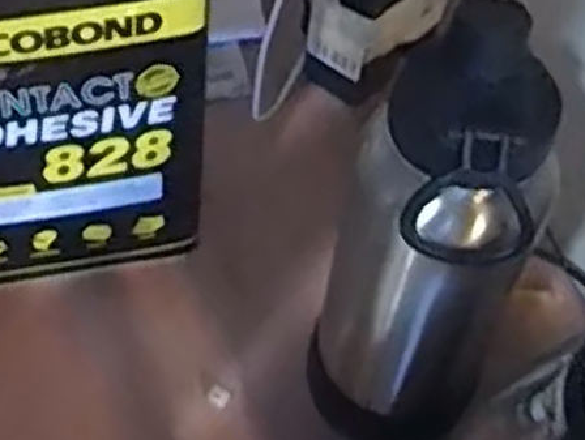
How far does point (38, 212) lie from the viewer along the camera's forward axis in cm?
56.8

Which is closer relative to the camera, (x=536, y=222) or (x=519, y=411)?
(x=519, y=411)

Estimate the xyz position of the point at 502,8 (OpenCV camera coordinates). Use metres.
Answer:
(0.082, -0.084, 0.412)

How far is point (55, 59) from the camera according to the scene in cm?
49.0

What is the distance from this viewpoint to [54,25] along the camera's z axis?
1.546 feet

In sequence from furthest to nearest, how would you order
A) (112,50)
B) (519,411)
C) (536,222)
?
(112,50) > (536,222) > (519,411)

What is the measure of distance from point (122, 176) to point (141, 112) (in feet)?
0.165

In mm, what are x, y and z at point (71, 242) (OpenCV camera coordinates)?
(-133, 13, 599)

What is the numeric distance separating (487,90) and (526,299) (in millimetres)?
276

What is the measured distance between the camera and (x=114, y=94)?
1.698 feet

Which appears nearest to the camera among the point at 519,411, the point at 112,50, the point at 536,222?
the point at 519,411

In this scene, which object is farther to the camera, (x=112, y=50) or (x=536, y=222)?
(x=112, y=50)

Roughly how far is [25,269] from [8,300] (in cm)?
2.2

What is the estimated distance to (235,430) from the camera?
564 millimetres

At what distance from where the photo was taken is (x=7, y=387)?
1.879ft

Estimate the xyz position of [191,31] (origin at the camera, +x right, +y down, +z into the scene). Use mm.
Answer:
(-51, -93, 504)

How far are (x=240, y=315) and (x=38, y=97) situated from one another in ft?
0.621

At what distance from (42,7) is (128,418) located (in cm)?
23.5

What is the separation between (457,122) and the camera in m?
0.396

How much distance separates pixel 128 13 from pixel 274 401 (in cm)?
23.5

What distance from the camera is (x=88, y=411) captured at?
0.567 m

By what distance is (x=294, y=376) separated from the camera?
0.585 metres
